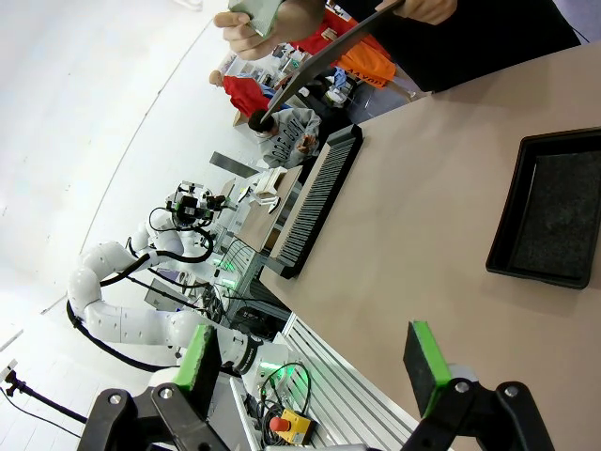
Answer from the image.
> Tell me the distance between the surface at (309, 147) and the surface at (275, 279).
The straight-line distance between the surface at (309, 147) and the surface at (275, 279) is 185.1 cm.
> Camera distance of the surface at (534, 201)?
The surface at (534, 201) lies at roughly 34.5 cm from the camera.
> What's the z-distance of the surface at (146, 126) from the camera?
Judging by eye, the surface at (146, 126) is 467.7 cm from the camera.
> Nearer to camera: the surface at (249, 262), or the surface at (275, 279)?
In the comparison between the surface at (249, 262) and the surface at (275, 279), the closer to the camera is the surface at (275, 279).
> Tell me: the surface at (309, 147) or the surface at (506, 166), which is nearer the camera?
Weighing the surface at (309, 147) against the surface at (506, 166) for camera distance, the nearer is the surface at (506, 166).
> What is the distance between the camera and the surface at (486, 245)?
The scene depth at the surface at (486, 245) is 39.9 cm.
